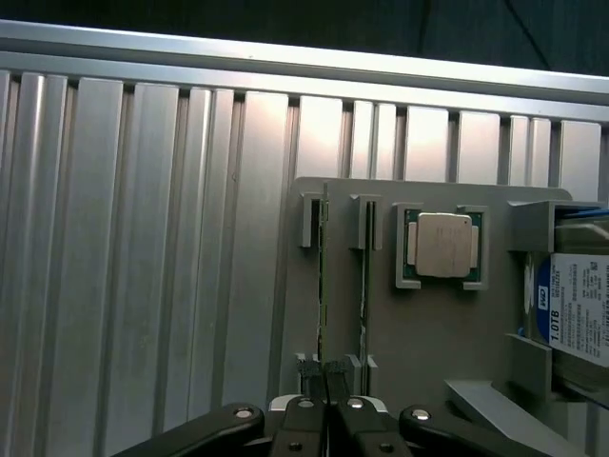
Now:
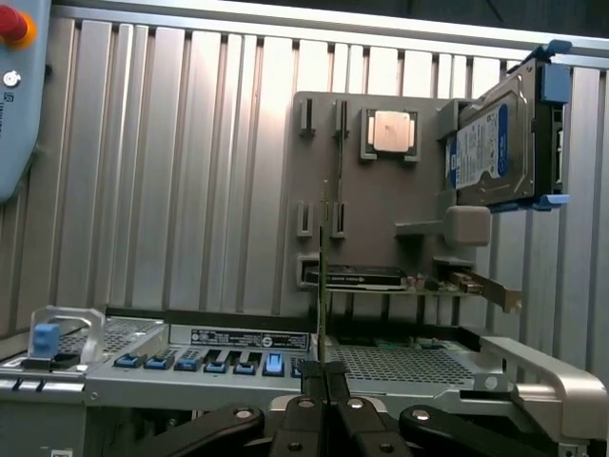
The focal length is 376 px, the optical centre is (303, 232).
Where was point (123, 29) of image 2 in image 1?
[27, 81]
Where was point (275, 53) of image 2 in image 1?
[262, 115]
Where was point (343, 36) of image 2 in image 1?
[366, 90]
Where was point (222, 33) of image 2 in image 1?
[181, 86]
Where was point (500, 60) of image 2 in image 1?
[601, 124]
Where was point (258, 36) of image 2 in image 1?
[236, 90]
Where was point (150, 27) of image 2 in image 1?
[70, 77]
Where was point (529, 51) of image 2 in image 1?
out of view
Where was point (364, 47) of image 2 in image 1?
[399, 105]
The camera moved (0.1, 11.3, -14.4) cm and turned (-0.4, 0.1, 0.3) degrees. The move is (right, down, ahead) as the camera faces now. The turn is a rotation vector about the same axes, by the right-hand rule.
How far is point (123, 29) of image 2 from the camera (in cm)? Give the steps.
Same point in image 1: (27, 81)
Lens distortion: small
With the camera's turn undone = (27, 81) rotated by (0.4, -0.1, -0.3) degrees = (24, 79)
Disparity in x = 24 − 123 = -99 px
Pixels from centre = 24 − 303 = -279 px
Depth = (focal length × move right − pixels from centre × move ahead) / disparity = (376 × 0.1 − (-279) × (-14.4)) / (-99) = (37.6 − 4017.6) / (-99) = -3980 / (-99) = 40.2 cm
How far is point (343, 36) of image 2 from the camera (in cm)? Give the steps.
Same point in image 1: (366, 90)
Lens distortion: small
With the camera's turn undone = (366, 90) rotated by (0.4, -0.1, -0.3) degrees = (365, 87)
Disparity in y = 87 − 36 = 51 px
Pixels from centre = 87 − 232 = -145 px
Depth = (focal length × move down − pixels from centre × move ahead) / disparity = (376 × 11.3 − (-145) × (-14.4)) / 51 = (4248.8 − 2088) / 51 = 2160.8 / 51 = 42.4 cm
